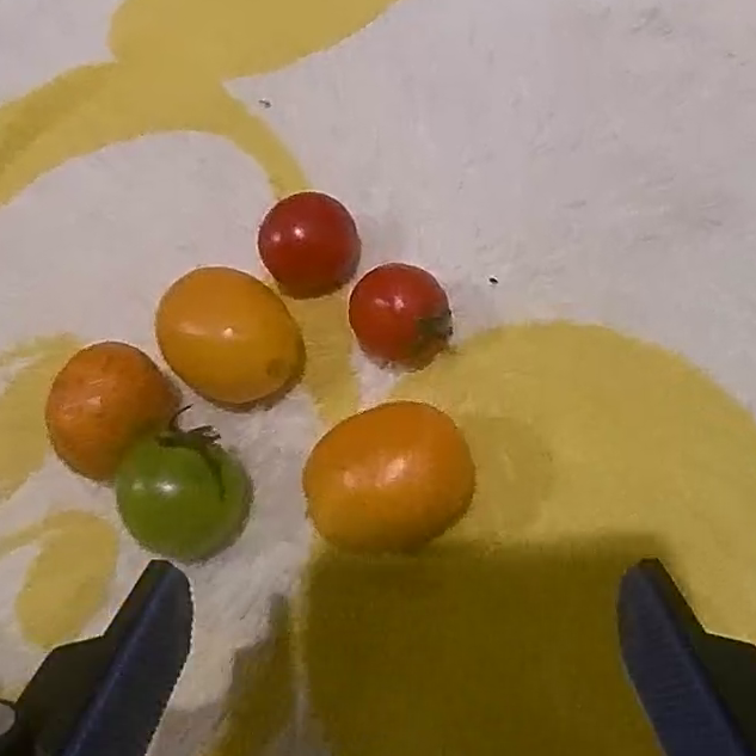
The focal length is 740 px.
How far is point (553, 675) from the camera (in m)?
0.16
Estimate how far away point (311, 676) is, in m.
0.18
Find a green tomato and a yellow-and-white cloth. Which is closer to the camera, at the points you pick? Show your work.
Green tomato: pixel (180, 496), depth ≈ 17.8 cm
Yellow-and-white cloth: pixel (587, 57), depth ≈ 22.8 cm
Comparison: 17.8 < 22.8
Answer: green tomato
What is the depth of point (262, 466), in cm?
20.2
